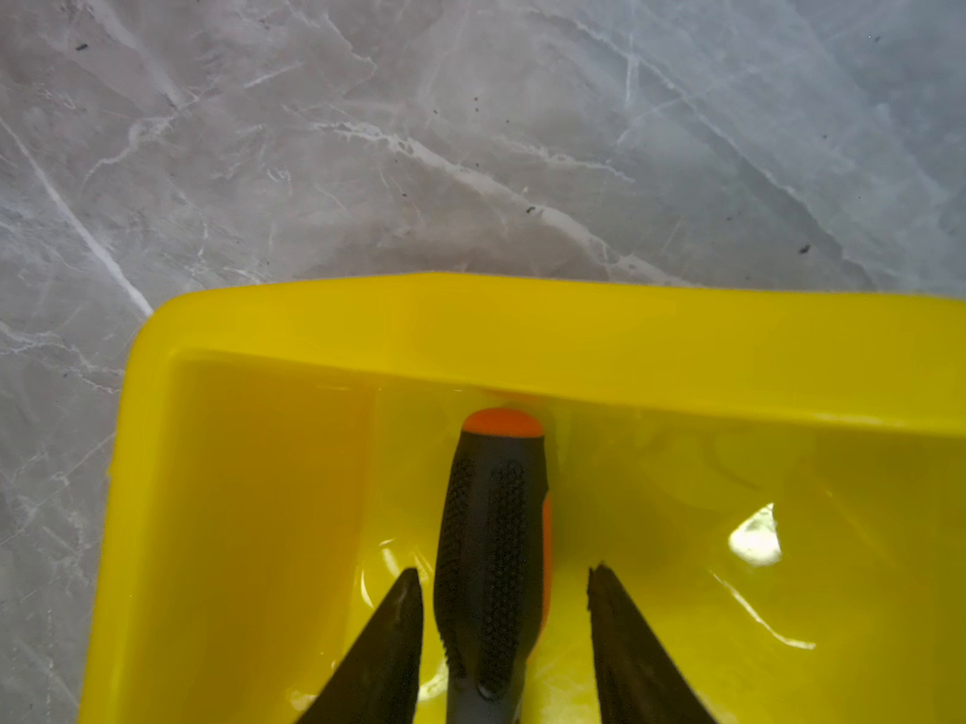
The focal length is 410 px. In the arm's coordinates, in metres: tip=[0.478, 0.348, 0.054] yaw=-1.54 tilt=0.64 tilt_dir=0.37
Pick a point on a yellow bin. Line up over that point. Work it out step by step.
Yellow bin: at (827, 468)
Where the gripper would land: (506, 584)
Gap right in the picture: about 0.082 m
Gap up in the picture: about 0.023 m
Picture right, in the arm's axes = (cos(yaw), sin(yaw)) = (cos(-1.54), sin(-1.54)) = (0.031, -1.000)
Picture up, in the arm's axes = (-sin(yaw), cos(yaw)) = (1.000, 0.031)
Move = gap right * picture right + gap up * picture up = 0.082 * (0.031, -1.000) + 0.023 * (1.000, 0.031) = (0.026, -0.081) m
Target = tip + move = (0.478, 0.348) + (0.026, -0.081) = (0.504, 0.267) m
Distance to move = sqrt(0.026^2 + (-0.081)^2) = 0.085 m
Lined up already (within 0.02 m)? 0.085 >= 0.02, so no
